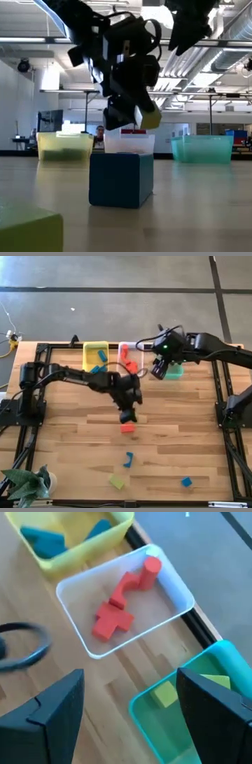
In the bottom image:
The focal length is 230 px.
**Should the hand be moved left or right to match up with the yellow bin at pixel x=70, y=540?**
Left

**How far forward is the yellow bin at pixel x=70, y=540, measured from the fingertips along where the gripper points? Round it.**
0.37 m

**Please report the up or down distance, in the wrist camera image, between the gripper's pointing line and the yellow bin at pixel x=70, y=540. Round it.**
Up by 0.08 m

